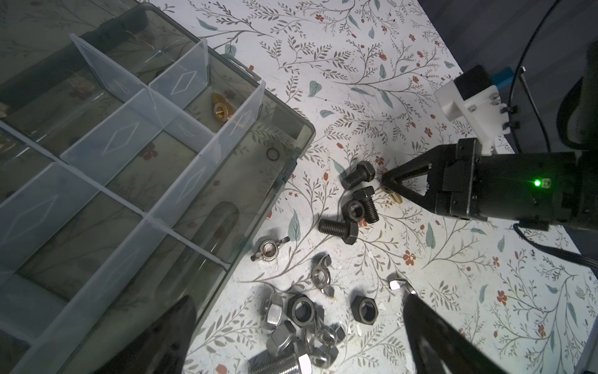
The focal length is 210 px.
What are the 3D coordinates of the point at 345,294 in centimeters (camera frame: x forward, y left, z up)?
(22.2, -5.0, -10.7)

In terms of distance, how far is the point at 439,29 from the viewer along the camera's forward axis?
0.493 metres

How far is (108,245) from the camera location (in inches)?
6.67

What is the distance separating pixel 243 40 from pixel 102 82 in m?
0.166

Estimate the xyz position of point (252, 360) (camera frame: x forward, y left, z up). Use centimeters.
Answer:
(17.9, 3.9, -13.8)

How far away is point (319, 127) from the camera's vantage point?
278mm

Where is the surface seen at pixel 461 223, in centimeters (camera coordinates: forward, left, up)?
(31.0, -24.1, -5.1)

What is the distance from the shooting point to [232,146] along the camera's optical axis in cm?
21.9

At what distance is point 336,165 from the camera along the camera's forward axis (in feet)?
0.880

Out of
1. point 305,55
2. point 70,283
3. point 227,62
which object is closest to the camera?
point 70,283

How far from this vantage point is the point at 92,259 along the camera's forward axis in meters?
0.164

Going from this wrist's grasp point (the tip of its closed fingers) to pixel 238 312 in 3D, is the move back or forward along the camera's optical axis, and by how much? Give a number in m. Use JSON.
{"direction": "forward", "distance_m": 0.090}

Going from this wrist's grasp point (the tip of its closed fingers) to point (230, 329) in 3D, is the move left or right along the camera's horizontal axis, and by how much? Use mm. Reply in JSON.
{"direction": "left", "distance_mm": 59}

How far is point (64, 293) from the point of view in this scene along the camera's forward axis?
0.502 feet

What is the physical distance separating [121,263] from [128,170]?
91 millimetres

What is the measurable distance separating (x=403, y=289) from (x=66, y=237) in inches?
12.75

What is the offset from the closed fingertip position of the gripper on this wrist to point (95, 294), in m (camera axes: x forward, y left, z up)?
(0.031, 0.123, -0.010)

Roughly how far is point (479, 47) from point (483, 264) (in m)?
0.425

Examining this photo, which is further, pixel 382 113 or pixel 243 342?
pixel 382 113

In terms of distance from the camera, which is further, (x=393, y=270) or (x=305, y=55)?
(x=305, y=55)

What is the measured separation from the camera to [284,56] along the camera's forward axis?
11.61 inches

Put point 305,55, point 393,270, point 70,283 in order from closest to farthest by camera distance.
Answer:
point 70,283, point 393,270, point 305,55

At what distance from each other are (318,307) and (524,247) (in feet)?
1.232

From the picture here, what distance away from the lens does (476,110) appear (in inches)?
8.37

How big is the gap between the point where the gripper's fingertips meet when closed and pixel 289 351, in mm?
124

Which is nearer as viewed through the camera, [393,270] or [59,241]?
[59,241]

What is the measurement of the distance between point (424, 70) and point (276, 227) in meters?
0.407
